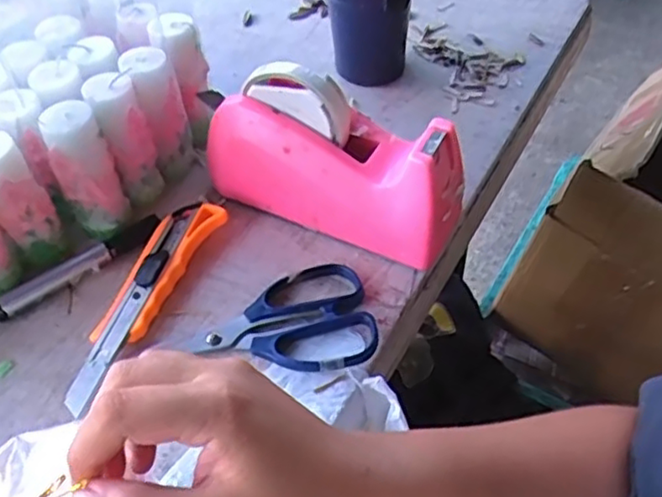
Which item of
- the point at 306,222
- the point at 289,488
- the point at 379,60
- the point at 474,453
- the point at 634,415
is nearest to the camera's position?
the point at 289,488

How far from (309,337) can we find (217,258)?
106 millimetres

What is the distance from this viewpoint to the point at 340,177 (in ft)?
1.519

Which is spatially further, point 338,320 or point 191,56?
point 191,56

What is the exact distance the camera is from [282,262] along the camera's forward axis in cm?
49.6

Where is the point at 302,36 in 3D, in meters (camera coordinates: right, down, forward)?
(-0.031, -0.226, 0.700)

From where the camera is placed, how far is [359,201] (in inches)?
18.42

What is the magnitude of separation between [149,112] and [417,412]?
0.480m

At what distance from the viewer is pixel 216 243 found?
509 millimetres

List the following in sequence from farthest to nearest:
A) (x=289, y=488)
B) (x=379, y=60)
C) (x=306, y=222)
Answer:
(x=379, y=60), (x=306, y=222), (x=289, y=488)

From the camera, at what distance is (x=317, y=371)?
1.399 ft

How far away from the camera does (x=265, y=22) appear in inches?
28.52

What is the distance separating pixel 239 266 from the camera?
49.7 cm

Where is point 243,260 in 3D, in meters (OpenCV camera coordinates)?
(-0.067, 0.009, 0.501)

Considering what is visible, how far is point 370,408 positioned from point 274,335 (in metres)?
0.080

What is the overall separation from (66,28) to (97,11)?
0.035m

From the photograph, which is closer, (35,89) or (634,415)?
(634,415)

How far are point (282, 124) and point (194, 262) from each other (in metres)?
0.124

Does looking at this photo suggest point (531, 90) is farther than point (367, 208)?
Yes

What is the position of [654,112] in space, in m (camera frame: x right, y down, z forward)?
(0.417, -0.176, 0.847)

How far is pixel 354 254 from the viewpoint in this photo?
494 millimetres

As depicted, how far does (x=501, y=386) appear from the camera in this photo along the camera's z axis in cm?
87.9

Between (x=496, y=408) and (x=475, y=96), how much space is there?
43.3 centimetres
